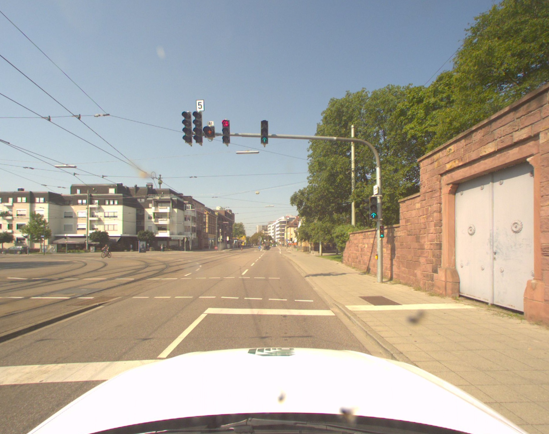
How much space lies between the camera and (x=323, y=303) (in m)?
7.34

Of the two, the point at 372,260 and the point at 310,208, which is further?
the point at 310,208

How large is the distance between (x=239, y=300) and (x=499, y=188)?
21.3 ft

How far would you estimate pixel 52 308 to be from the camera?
22.0 ft

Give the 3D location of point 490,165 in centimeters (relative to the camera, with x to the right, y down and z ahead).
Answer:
(447, -103, 610)

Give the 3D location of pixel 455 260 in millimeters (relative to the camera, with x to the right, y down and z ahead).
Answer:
(4704, 1137, 7408)

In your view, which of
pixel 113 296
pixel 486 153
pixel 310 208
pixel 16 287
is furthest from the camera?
pixel 310 208

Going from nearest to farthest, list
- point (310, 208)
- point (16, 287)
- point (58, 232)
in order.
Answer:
point (16, 287), point (310, 208), point (58, 232)

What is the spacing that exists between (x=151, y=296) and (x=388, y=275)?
8.74m

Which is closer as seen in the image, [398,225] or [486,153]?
[486,153]

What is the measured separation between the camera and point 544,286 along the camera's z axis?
465cm

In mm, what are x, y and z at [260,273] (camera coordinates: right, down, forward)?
(-757, 2919, 14296)

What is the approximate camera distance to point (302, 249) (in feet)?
184

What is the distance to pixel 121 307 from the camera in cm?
682

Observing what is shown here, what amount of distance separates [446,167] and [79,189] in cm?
7580

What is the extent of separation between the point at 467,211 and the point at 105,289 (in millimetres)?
11423

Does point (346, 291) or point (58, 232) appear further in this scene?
point (58, 232)

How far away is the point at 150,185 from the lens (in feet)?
240

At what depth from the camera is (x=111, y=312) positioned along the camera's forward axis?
20.6 feet

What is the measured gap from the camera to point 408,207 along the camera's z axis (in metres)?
9.60

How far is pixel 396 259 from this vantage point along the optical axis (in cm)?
1058

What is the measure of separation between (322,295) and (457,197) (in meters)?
4.38

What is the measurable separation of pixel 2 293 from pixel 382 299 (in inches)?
475
